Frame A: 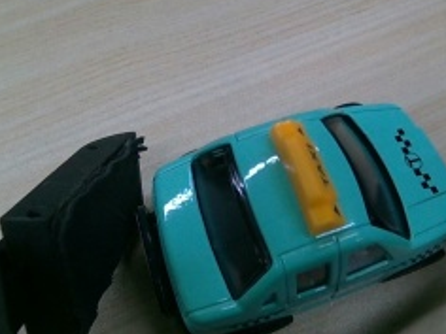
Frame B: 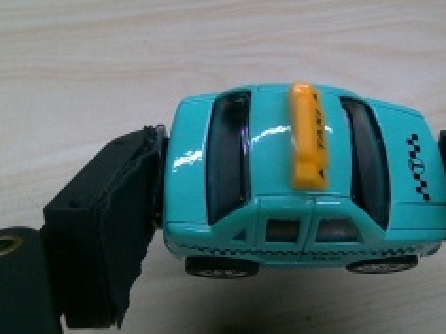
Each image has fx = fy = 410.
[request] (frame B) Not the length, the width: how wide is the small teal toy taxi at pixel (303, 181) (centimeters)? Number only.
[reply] 3.5
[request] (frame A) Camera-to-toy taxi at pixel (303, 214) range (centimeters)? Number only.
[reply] 7.0
